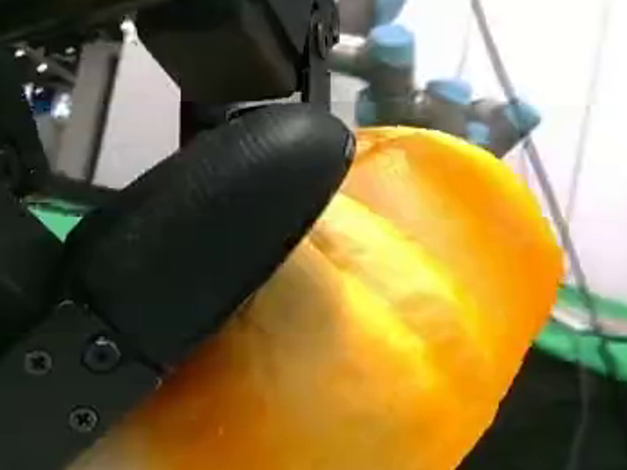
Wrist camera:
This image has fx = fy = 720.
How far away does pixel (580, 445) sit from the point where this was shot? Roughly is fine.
Pixel (580, 445) lies at roughly 78 centimetres from the camera.
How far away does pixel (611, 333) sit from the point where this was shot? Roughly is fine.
Pixel (611, 333) lies at roughly 81 centimetres from the camera.
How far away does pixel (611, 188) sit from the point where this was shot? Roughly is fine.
Pixel (611, 188) lies at roughly 205 centimetres from the camera.
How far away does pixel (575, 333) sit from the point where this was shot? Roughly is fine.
Pixel (575, 333) lies at roughly 79 centimetres from the camera.
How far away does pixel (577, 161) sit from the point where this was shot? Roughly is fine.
Pixel (577, 161) lies at roughly 203 centimetres from the camera.
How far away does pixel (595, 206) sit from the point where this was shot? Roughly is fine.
Pixel (595, 206) lies at roughly 204 centimetres from the camera.
